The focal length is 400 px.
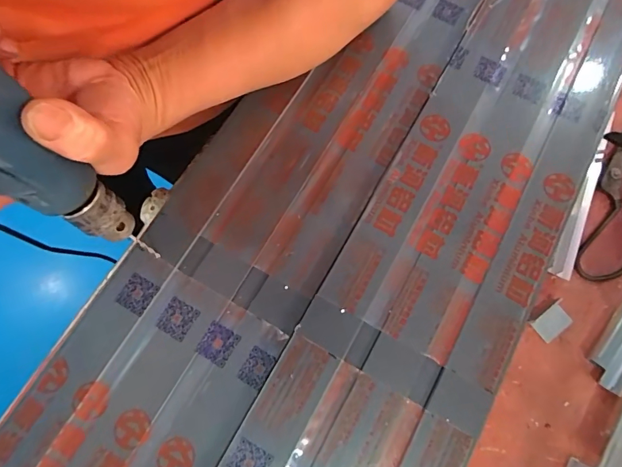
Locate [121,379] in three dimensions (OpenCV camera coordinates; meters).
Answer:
(-0.129, 0.100, 0.280)

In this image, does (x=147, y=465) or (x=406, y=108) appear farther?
(x=406, y=108)

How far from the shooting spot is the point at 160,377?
11.05 inches

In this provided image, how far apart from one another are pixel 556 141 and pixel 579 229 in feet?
0.351

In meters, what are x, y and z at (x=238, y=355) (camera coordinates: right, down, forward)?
(-0.051, 0.086, 0.283)

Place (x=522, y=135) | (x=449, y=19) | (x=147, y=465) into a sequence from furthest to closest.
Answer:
1. (x=449, y=19)
2. (x=522, y=135)
3. (x=147, y=465)

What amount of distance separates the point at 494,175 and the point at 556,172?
4.8 centimetres

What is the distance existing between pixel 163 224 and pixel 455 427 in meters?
0.252

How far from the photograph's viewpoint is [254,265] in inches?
11.88

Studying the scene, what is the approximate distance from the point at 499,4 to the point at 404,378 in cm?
33.2

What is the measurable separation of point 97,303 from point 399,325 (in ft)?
0.711

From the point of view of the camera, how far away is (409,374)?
0.875ft

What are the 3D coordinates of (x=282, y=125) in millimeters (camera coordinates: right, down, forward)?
(-23, -91, 336)

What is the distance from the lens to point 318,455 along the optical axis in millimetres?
255

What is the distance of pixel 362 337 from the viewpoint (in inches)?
10.85

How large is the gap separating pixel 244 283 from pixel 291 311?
40 mm

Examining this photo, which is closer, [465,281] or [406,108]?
[465,281]

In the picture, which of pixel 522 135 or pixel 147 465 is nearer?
pixel 147 465

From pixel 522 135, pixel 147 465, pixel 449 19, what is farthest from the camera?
pixel 449 19

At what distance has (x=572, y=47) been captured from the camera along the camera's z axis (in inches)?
13.04

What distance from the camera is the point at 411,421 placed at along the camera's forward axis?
10.15 inches

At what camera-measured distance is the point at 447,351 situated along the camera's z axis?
0.270m

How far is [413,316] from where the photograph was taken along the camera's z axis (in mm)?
279
